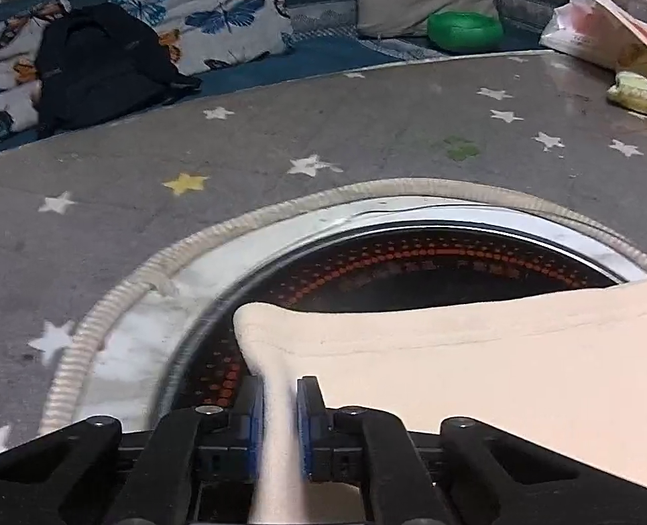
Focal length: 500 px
Estimate the distance that separates the point at (142, 55) and the point at (92, 151). Use millimetres. Digits only.
=> 1052
Do you think the point at (92, 151) or the point at (142, 55) is closer to the camera?
=> point at (92, 151)
Depth estimate for the point at (372, 385), please. Use millimetres. Digits only.
=> 167
Please report the distance between the lens and the point at (268, 225). Use millimetres. Digits only.
=> 254
Which of these is closer to the viewer: the point at (536, 459) or the point at (54, 365)?
=> point at (536, 459)
